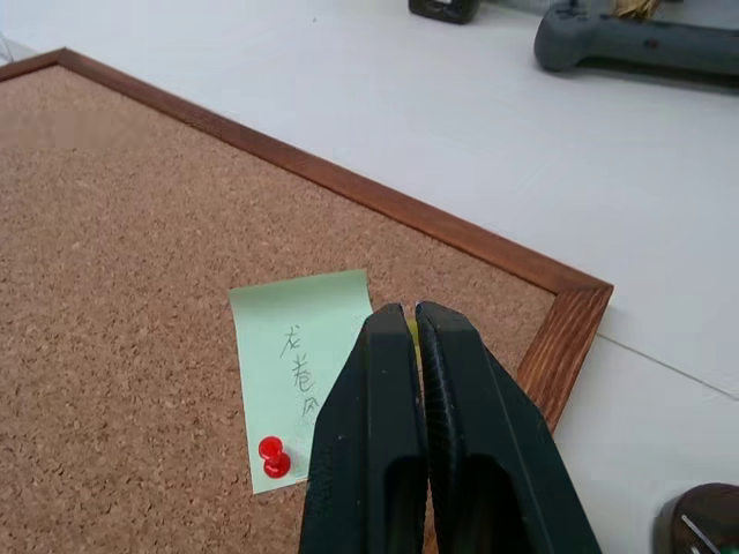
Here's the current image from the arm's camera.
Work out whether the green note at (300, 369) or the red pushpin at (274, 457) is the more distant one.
The green note
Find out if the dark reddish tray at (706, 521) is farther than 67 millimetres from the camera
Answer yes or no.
Yes
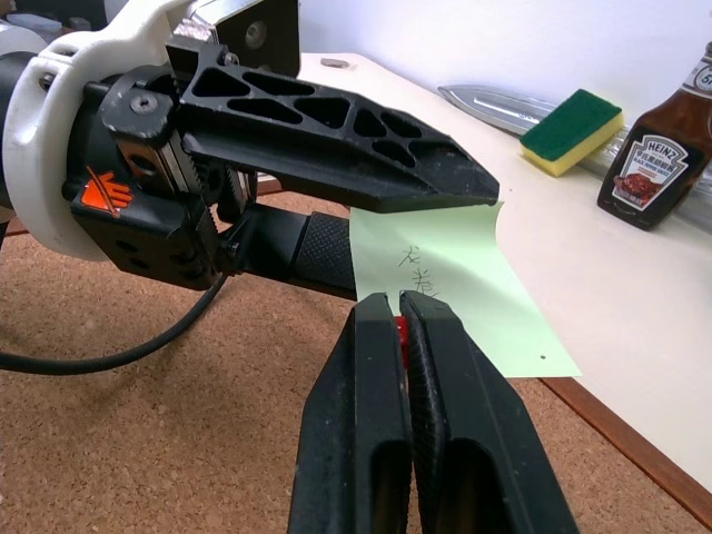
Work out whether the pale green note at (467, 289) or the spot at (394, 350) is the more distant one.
The pale green note at (467, 289)
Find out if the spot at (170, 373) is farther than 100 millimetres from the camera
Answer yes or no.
Yes
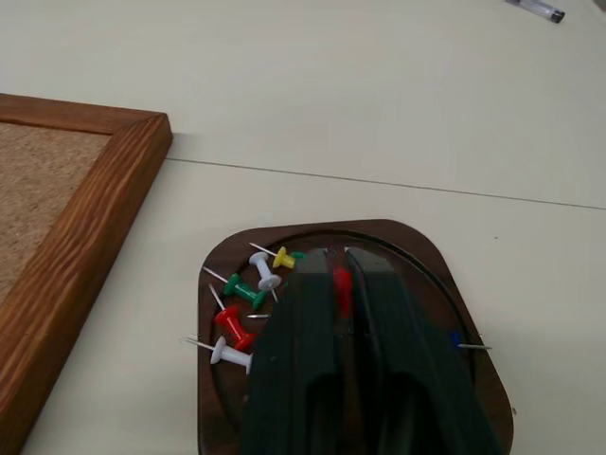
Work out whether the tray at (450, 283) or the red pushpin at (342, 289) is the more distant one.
The tray
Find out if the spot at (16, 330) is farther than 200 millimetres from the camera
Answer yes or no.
No
